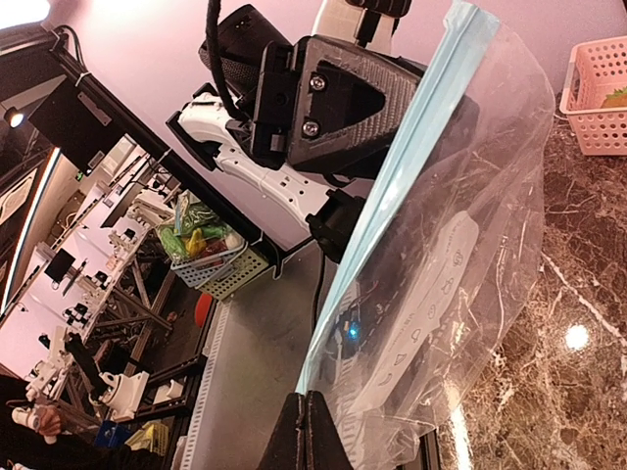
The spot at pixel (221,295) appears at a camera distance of 856 mm.
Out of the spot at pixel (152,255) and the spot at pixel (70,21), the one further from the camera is the spot at pixel (152,255).
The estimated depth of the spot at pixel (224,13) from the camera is 490 mm.
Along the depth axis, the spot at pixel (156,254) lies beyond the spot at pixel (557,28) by 3304 mm.
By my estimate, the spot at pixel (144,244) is 3661 mm from the camera.
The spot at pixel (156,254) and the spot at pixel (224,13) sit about 3682 mm from each other.
